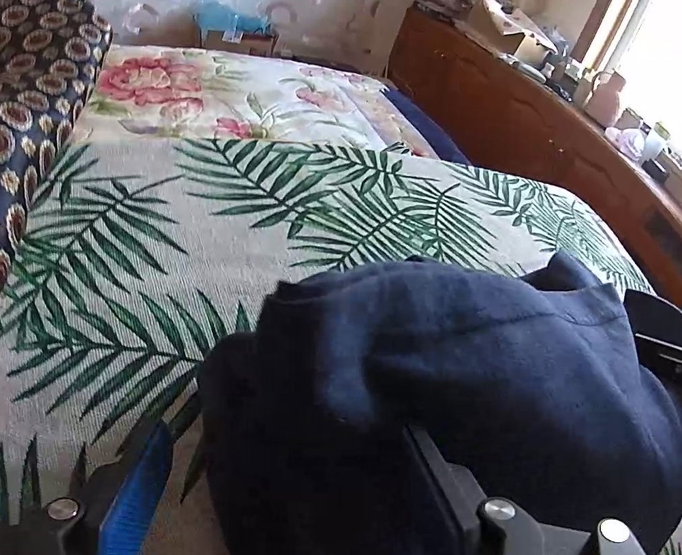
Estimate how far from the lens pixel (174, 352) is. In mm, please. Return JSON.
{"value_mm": 140}

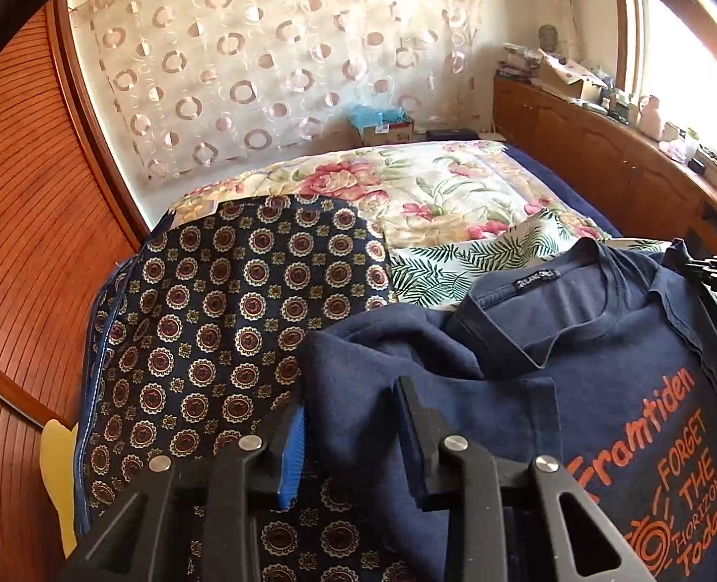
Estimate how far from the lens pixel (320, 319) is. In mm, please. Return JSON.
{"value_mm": 159}

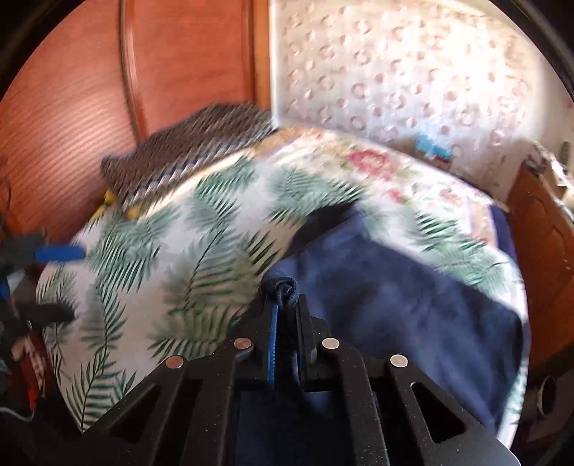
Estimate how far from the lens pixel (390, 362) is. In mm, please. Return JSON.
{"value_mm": 63}

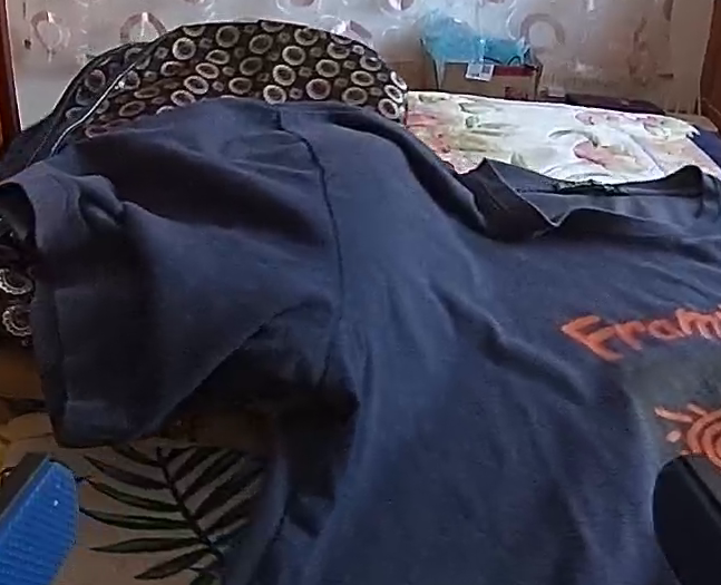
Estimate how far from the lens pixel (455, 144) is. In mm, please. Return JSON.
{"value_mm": 1257}

